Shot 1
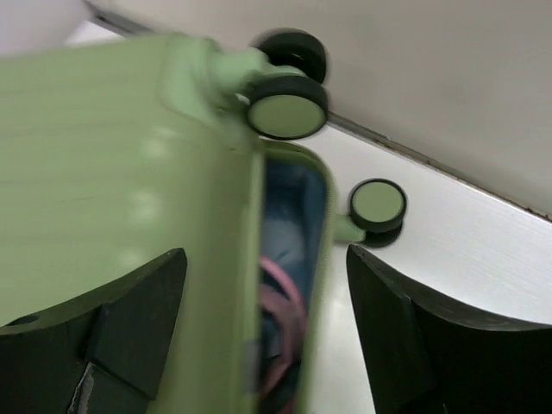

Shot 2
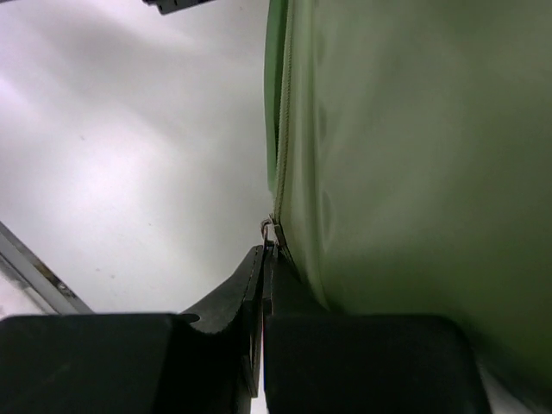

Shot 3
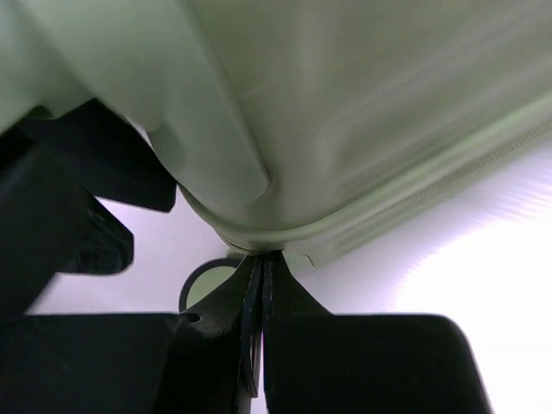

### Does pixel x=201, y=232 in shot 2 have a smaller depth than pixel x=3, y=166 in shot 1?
No

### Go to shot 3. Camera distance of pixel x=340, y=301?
23.3 centimeters

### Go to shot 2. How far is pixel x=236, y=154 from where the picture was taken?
27.5 centimeters

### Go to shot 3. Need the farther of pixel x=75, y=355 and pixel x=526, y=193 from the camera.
Pixel x=526, y=193

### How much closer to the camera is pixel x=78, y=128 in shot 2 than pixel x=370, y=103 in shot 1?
8.4 centimeters

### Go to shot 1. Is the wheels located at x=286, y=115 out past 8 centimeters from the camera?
Yes

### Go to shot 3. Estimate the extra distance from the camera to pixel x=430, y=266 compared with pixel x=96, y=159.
13.9 centimeters

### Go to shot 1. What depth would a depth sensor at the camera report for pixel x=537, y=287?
30.3 centimeters

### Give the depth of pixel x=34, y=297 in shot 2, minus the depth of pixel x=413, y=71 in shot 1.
-4.8 centimeters

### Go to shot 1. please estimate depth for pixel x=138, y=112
18.0 centimeters

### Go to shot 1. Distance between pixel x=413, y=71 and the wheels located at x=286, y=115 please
16.2 centimeters

